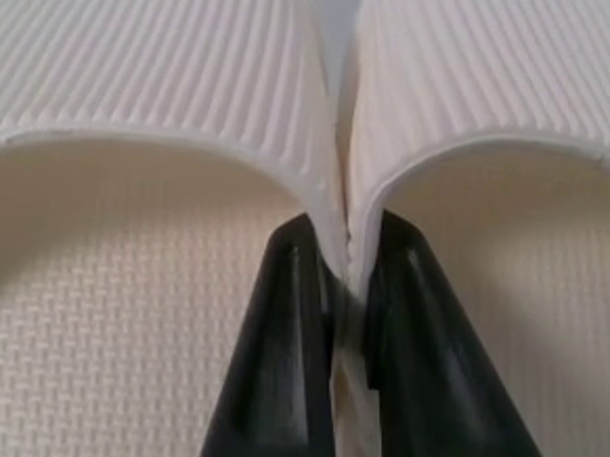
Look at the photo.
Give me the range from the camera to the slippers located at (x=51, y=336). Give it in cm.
20.6
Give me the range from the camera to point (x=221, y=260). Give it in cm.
21.7
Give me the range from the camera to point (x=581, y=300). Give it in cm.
20.6
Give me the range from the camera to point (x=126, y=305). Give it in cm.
21.1
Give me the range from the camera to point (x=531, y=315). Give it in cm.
20.4
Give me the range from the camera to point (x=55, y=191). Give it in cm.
21.8
